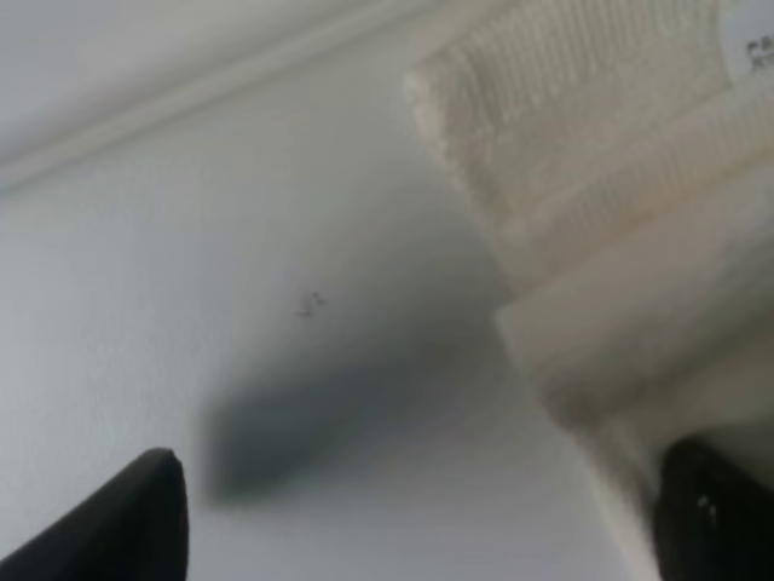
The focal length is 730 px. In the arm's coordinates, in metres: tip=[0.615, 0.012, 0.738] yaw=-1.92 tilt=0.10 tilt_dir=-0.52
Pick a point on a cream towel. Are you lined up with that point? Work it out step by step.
Cream towel: pixel (617, 206)
Going straight down, the gripper lands at: (414, 473)
Error right in the picture ≈ 0.029 m
Error up in the picture ≈ 0.046 m
Picture right, in the arm's axes = (cos(yaw), sin(yaw)) = (cos(-1.92), sin(-1.92)) = (-0.342, -0.940)
Picture up, in the arm's axes = (-sin(yaw), cos(yaw)) = (0.940, -0.342)
Move = error right × picture right + error up × picture up = 0.029 × (-0.342, -0.940) + 0.046 × (0.940, -0.342) = (0.033, -0.043) m
New position = tip + move = (0.615, 0.012) + (0.033, -0.043) = (0.648, -0.031) m
Distance to move = √(0.033² + (-0.043)²) = 0.054 m
Lined up (within 0.02 m)? 0.054 ≥ 0.02, so no
